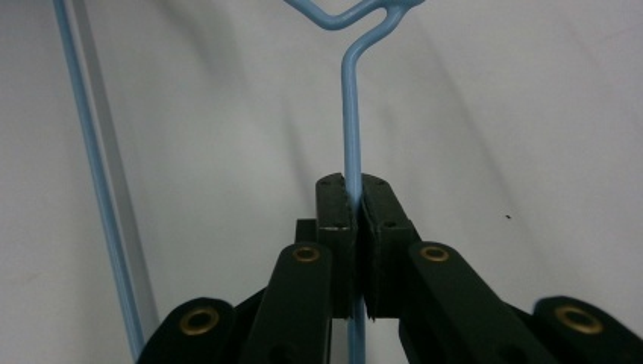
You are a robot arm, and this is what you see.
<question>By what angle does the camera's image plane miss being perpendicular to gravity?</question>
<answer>22 deg</answer>
